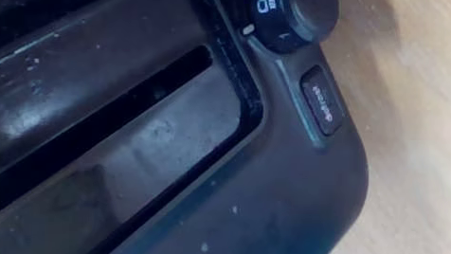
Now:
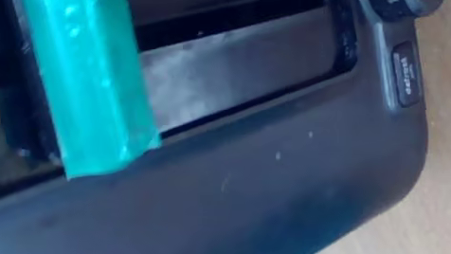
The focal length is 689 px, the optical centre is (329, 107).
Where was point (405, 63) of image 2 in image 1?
[317, 90]
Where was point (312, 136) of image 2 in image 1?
[240, 203]
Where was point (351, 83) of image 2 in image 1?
[264, 136]
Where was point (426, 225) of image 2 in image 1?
[390, 226]
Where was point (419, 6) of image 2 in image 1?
[313, 33]
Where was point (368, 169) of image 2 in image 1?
[311, 210]
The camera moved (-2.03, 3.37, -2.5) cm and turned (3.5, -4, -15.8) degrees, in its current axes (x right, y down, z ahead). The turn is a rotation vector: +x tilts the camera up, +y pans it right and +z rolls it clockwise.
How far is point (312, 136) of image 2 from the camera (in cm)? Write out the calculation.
Match in image 1: (240, 203)
Lens distortion: small
Corrected for the turn = (240, 203) rotated by (-3.5, 4, 15.8) degrees = (259, 223)
Shift in y = 223 - 136 = 87 px
Pixels from centre = 223 - 107 = 116 px
Depth = (focal length * move down - pixels from centre * move ahead) / shift = (689 * 3.37 - 116 * (-2.5)) / 87 = (2321.93 - (-290)) / 87 = 2611.93 / 87 = 30.0 cm
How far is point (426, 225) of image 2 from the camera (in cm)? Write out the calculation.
Match in image 1: (390, 226)
Lens distortion: small
Corrected for the turn = (390, 226) rotated by (-3.5, 4, 15.8) degrees = (398, 289)
Shift in y = 289 - 225 = 64 px
Pixels from centre = 289 - 107 = 182 px
Depth = (focal length * move down - pixels from centre * move ahead) / shift = (689 * 3.37 - 182 * (-2.5)) / 64 = (2321.93 - (-455)) / 64 = 2776.93 / 64 = 43.4 cm
